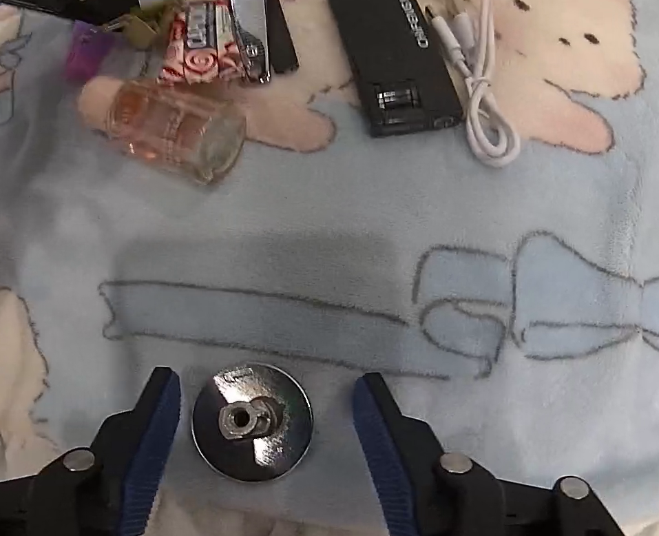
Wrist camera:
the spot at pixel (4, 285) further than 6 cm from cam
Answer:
yes
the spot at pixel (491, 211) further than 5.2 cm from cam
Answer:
yes
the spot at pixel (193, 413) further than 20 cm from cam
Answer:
no
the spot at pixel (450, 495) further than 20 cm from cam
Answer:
no
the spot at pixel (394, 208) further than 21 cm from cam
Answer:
no
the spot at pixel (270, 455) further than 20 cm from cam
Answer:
no
